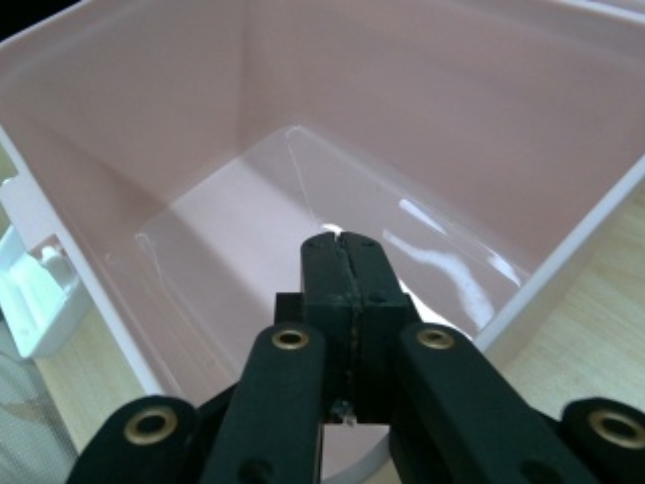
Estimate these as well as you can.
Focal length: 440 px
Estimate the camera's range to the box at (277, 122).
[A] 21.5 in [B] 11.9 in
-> B
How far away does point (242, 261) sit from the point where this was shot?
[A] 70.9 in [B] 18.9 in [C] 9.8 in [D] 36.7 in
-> C
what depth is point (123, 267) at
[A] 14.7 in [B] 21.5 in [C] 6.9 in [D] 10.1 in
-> D
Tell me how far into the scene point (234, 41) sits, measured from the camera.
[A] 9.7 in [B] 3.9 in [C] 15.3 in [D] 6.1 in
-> A
